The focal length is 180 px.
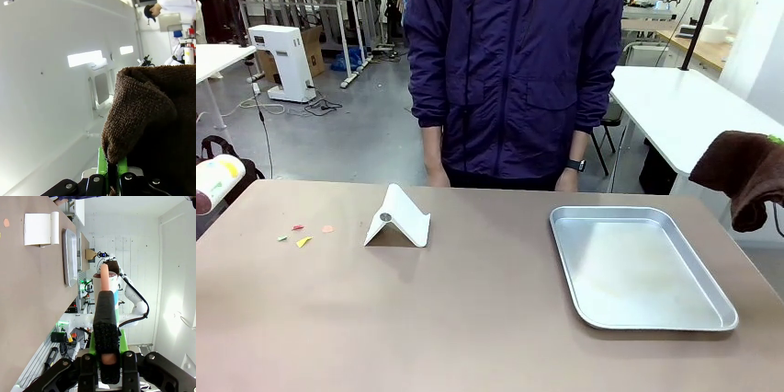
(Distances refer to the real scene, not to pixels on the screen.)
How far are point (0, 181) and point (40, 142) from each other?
65.5 centimetres

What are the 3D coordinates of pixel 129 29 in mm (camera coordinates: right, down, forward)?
(899, -1891, 4832)

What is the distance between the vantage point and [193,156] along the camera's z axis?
117 mm

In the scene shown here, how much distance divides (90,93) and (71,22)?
114.3 centimetres

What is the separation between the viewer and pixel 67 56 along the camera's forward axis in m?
2.453

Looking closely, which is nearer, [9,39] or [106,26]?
[9,39]

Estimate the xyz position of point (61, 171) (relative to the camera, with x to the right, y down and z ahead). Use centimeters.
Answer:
(-45.1, 95.6, 223.9)

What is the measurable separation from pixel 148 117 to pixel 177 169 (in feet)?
0.161

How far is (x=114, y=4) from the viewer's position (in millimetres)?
3997

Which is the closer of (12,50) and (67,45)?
(12,50)

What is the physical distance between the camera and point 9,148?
162.3 centimetres

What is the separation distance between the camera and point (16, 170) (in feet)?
5.489

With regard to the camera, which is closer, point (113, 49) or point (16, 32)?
point (16, 32)

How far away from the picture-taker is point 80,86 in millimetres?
2726

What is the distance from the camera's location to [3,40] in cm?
158.2

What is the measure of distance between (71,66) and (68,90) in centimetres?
34.7

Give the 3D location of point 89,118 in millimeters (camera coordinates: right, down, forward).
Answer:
(-133, 320, 2904)

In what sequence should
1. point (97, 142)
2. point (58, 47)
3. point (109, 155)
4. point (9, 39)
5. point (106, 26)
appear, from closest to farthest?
1. point (109, 155)
2. point (9, 39)
3. point (58, 47)
4. point (97, 142)
5. point (106, 26)

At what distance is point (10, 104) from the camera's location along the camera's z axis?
167.0cm

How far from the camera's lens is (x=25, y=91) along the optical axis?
6.015ft

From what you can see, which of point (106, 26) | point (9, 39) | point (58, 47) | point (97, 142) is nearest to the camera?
point (9, 39)

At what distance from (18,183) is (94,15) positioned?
2939 mm
